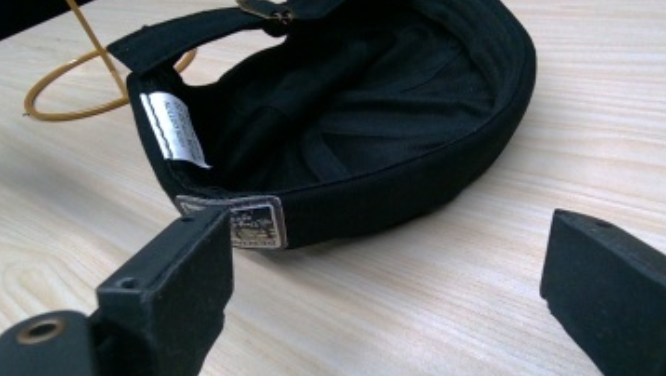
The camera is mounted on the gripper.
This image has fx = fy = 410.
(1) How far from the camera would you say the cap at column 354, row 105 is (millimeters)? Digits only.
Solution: 251
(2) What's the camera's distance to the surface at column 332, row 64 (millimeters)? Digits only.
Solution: 256
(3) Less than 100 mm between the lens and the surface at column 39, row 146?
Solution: No.
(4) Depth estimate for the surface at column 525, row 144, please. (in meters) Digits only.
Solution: 0.21
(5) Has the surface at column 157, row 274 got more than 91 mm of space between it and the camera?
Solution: No.
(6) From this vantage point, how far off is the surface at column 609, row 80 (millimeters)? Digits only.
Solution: 234
